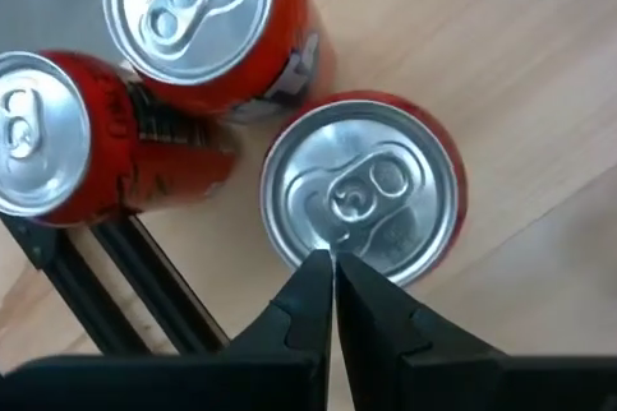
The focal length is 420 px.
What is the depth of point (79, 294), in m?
0.306
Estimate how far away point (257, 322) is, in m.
0.067
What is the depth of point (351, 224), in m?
0.125
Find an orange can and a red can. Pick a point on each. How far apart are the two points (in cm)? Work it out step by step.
Orange can: pixel (219, 33), depth ≈ 11.9 cm
Red can: pixel (79, 153), depth ≈ 13.0 cm
Gap in the image plane ≈ 5.7 cm
Depth gap = 13.0 - 11.9 = 1.1 cm
Distance = sqrt(gap in the image plane^2 + depth gap^2) = sqrt(5.7^2 + 1.1^2) = 5.8 cm
